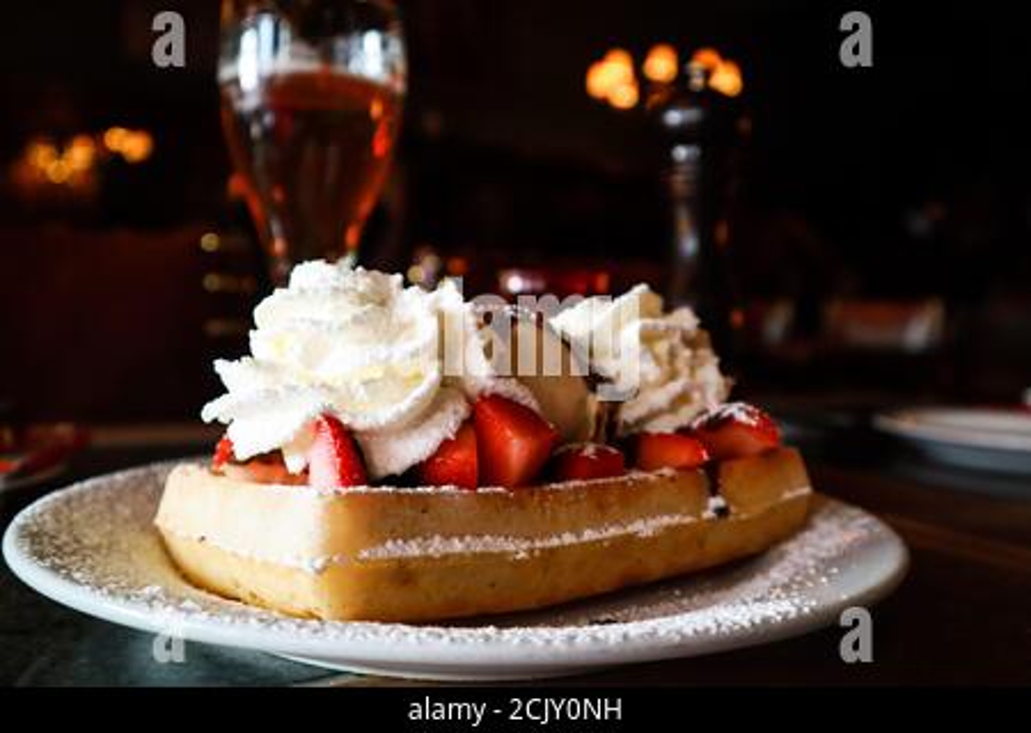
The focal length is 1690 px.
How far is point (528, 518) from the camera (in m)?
0.42
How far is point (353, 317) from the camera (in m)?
0.43
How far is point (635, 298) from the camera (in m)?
0.52
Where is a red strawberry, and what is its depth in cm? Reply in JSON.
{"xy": [509, 440], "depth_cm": 42.2}
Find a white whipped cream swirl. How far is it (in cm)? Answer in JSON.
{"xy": [351, 369], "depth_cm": 43.1}
